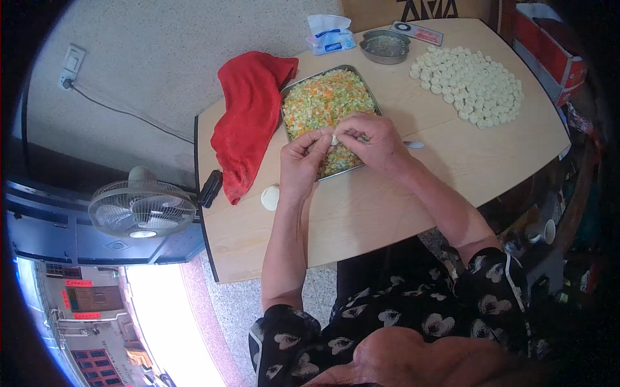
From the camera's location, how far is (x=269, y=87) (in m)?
0.425

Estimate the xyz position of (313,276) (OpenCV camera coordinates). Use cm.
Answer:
(1.8, 50.0, 110.1)

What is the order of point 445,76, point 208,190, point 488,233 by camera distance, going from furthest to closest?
point 208,190 → point 445,76 → point 488,233

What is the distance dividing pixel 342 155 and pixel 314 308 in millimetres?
1051

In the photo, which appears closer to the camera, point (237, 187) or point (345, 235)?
point (345, 235)

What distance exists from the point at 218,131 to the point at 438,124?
1.831 ft

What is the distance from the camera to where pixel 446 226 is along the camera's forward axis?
0.285 m

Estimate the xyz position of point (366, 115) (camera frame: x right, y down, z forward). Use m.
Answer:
(0.081, -0.110, 0.262)

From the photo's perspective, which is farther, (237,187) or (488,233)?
(237,187)

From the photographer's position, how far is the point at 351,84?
1.247 feet

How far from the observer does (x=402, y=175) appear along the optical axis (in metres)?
0.278

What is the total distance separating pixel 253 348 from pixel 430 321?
30.5 centimetres

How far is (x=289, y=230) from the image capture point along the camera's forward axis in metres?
0.336

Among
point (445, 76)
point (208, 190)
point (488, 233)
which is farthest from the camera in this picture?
point (208, 190)

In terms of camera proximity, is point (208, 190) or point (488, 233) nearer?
point (488, 233)

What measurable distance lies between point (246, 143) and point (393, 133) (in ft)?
1.114

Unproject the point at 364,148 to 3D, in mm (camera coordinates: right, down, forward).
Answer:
(81, -65, 284)

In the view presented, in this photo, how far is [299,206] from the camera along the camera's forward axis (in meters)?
0.335

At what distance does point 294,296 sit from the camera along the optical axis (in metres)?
0.352

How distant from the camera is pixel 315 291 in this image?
108.9cm

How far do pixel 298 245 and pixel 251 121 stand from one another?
0.306 meters

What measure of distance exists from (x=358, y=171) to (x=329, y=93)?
0.543ft

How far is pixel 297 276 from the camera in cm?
35.7
